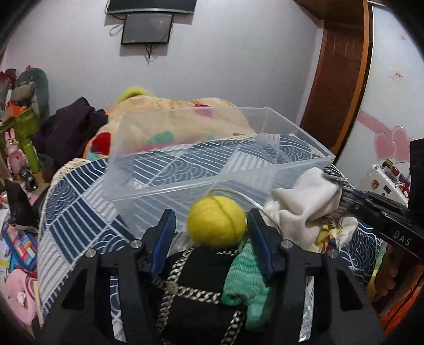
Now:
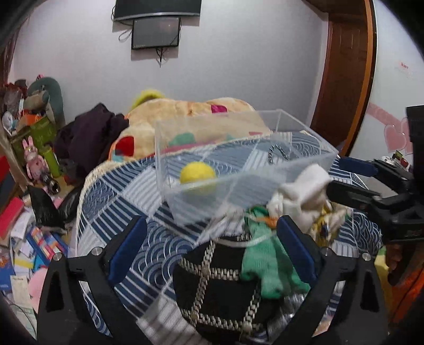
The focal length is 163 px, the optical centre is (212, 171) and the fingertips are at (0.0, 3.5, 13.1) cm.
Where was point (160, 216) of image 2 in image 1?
[118, 225]
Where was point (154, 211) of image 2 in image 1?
[113, 218]
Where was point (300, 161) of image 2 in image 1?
[289, 166]
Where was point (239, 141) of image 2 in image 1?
[220, 142]
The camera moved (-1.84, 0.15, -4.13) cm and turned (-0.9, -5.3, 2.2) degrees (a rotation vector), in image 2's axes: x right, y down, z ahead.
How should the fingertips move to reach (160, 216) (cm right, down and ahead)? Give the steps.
In image 1: (118, 225)
Lens distortion: too large to triangulate
Depth ~ 20.4 cm
Right of the camera ~ -7.0 cm
Down from the camera ~ 6.0 cm
From the fingertips = (right, down, depth) - fingertips = (-7.0, 6.0, 20.4) - (0.0, 3.5, 13.1) = (-7.0, 2.5, 7.3) cm
Between the fingers? no
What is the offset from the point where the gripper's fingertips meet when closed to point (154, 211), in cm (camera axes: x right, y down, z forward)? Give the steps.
In image 1: (113, 218)
Lens distortion: too large to triangulate
Depth ~ 21.0 cm
Right of the camera ~ -7.9 cm
Down from the camera ~ 5.4 cm
From the fingertips = (right, down, depth) - fingertips = (-7.9, 5.4, 21.0) - (0.0, 3.5, 13.1) = (-7.9, 1.9, 7.9) cm
Between the fingers? no
